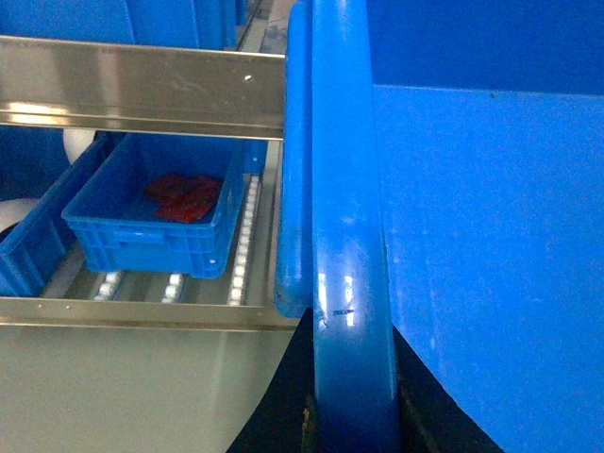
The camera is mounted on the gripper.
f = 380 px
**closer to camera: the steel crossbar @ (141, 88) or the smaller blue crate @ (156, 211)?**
The steel crossbar

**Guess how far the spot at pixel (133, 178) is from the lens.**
993 millimeters

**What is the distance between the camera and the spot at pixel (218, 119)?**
466 millimeters

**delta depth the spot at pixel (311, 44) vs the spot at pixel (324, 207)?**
24 millimeters

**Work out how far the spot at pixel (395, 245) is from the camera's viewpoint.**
252 millimeters

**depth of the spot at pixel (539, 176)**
275 millimeters

